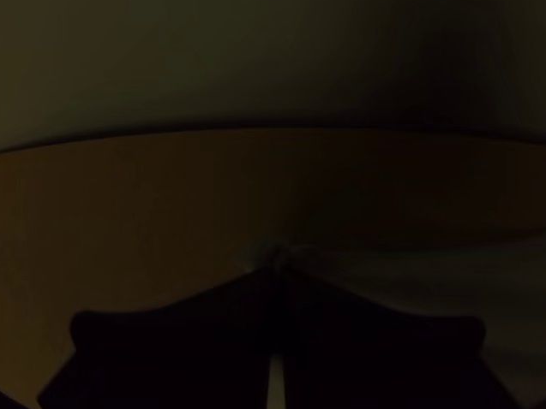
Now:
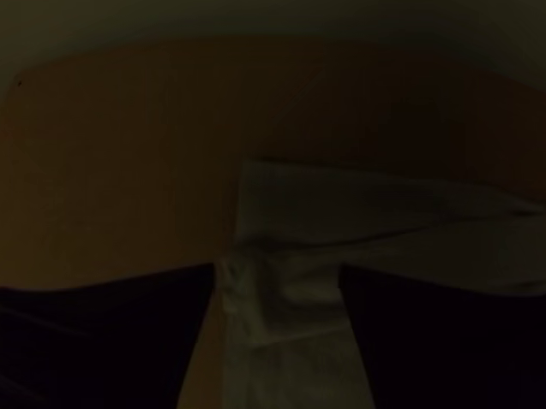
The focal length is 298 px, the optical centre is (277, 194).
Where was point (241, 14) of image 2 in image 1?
[254, 82]
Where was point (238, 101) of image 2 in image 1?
[258, 266]
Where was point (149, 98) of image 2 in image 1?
[128, 248]
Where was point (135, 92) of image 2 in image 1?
[108, 232]
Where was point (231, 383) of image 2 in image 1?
out of view
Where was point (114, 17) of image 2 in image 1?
[72, 94]
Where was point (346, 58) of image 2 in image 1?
[416, 161]
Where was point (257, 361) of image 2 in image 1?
out of view
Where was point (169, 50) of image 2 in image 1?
[150, 150]
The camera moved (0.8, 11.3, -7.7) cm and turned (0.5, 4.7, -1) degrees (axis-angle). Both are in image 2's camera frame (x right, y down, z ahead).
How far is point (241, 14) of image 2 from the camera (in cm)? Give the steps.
Match in image 1: (254, 82)
Lens distortion: too large to triangulate
Depth ≈ 26.1 cm
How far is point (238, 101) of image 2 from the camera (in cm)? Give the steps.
Match in image 1: (258, 266)
Lens distortion: small
Corrected for the turn = (258, 266) rotated by (-0.5, -4.7, 1) degrees = (232, 269)
Shift in y = 269 − 101 = 168 px
Pixels from centre = 269 − 194 = 75 px
Depth = (focal length × move down − pixels from centre × move ahead) ÷ shift = (298 × 11.3 − 75 × (-7.7)) ÷ 168 = (3367.4 − (-577.5)) ÷ 168 = 3944.9 ÷ 168 = 23.5 cm
